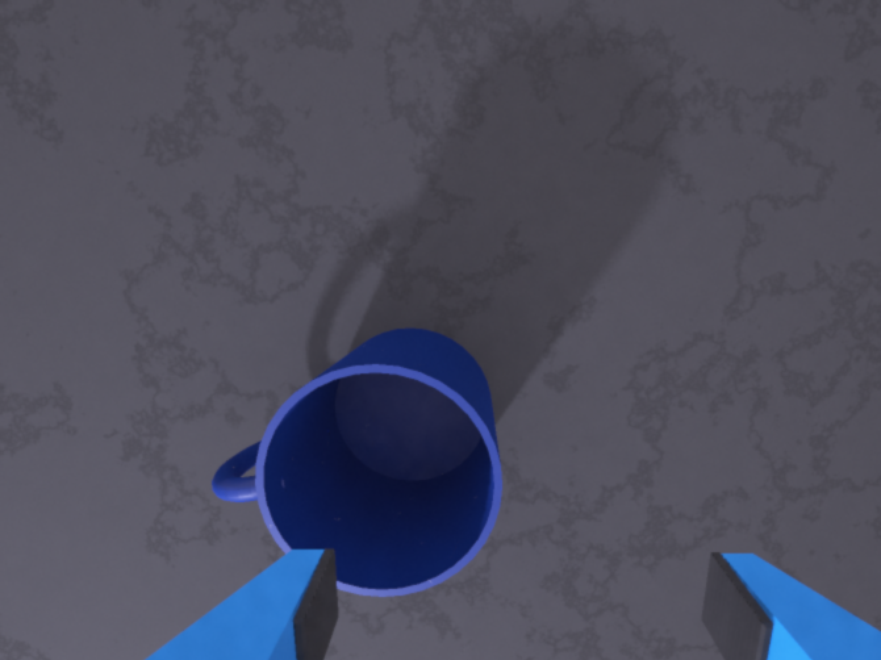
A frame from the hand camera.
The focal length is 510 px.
horizontal and vertical gripper correction for the spot at x=225, y=96 ... 5.4 inches to the left / 5.2 inches up
the mug at x=380, y=464 ahead of fingertips along the tool axis ... 7.4 inches
up/down move to align with the spot at x=295, y=103 (tool frame) ... 5.0 inches up
planar end effector move to the spot at x=76, y=153 ... 8.6 inches to the left / 4.1 inches up
end effector to the spot at x=76, y=153 axial ... 8.0 inches
the mug at x=380, y=464 lateral offset from jaws ... 2.5 inches to the left
